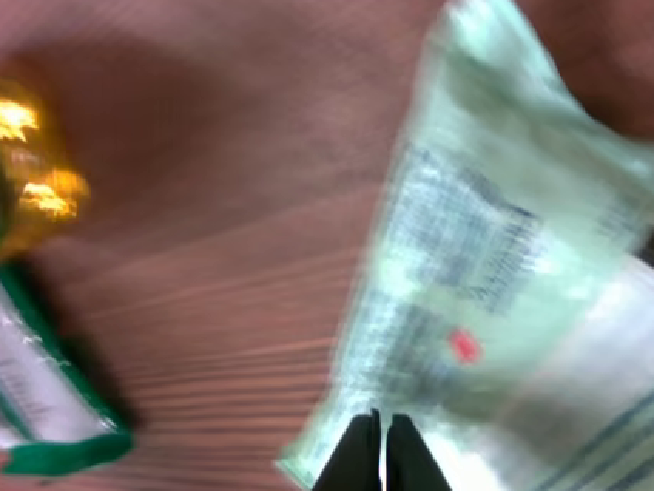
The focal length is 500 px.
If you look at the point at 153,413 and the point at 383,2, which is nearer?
the point at 383,2

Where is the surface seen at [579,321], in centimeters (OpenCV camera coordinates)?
(4.5, 1.4, 8.4)

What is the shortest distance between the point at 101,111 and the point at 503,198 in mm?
115

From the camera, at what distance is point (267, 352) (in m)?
0.149

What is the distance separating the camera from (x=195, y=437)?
195mm

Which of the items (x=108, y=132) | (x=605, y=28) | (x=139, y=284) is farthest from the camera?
(x=139, y=284)

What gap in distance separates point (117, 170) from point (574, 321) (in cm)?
12.9

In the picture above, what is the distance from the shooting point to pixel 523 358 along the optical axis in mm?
94

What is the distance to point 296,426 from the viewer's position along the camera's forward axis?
0.514 feet

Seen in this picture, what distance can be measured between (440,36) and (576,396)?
0.235ft

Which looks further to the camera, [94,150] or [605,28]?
[94,150]

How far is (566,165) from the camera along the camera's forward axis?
3.00 inches

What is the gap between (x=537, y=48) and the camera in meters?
0.077

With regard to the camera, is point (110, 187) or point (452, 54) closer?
point (452, 54)

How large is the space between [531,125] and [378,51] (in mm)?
33

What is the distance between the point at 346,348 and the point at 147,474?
0.156 meters

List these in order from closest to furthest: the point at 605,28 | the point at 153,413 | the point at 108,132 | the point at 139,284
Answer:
the point at 605,28, the point at 108,132, the point at 139,284, the point at 153,413

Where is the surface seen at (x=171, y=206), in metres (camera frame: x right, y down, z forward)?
(-0.043, -0.011, 0.146)

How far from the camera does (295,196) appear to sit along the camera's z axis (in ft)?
0.392

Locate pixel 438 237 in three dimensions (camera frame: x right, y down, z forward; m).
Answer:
(0.022, -0.002, 0.095)

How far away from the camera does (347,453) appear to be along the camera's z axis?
0.074m

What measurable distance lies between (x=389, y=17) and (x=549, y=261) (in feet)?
0.171

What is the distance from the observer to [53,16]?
0.460ft
